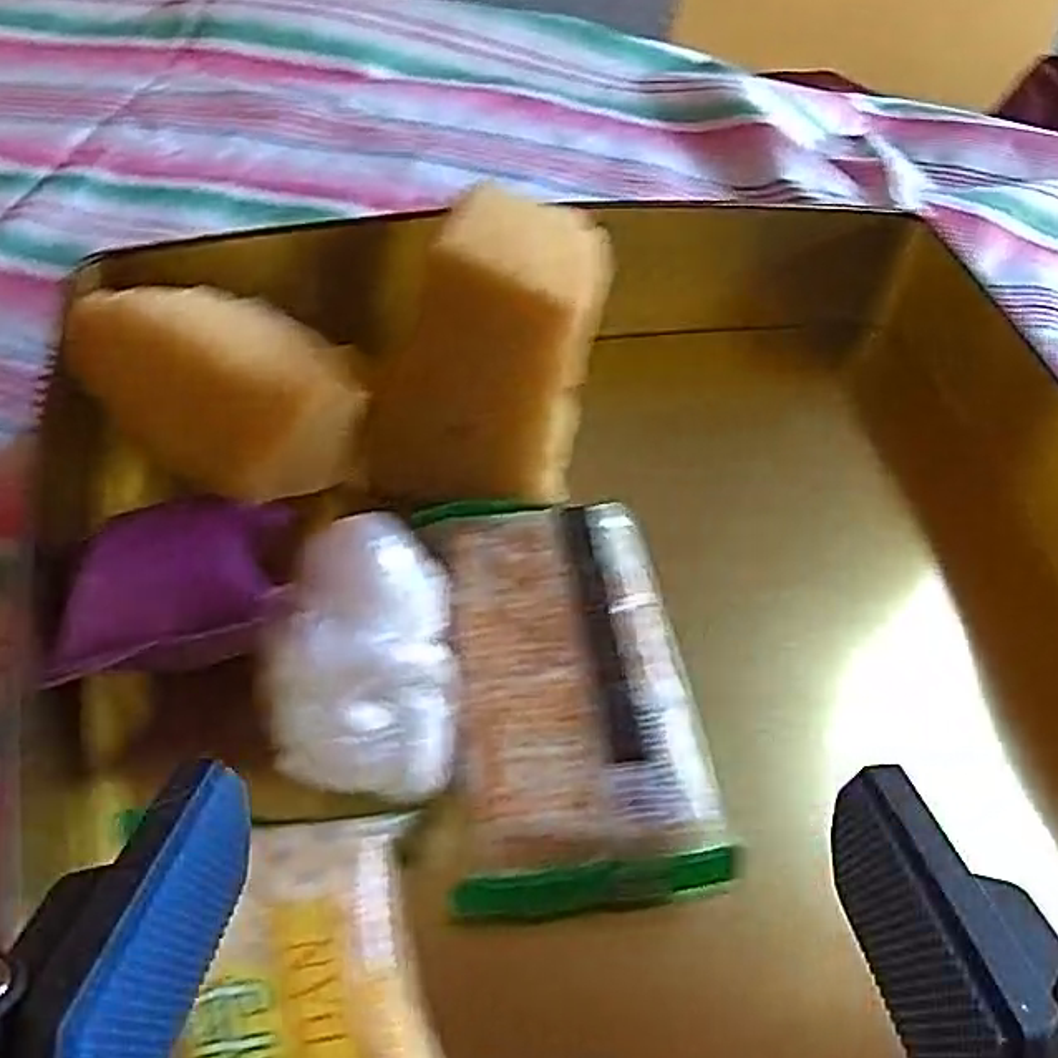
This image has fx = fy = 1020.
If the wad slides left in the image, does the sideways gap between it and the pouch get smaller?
yes

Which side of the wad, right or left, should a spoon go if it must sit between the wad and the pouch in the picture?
left

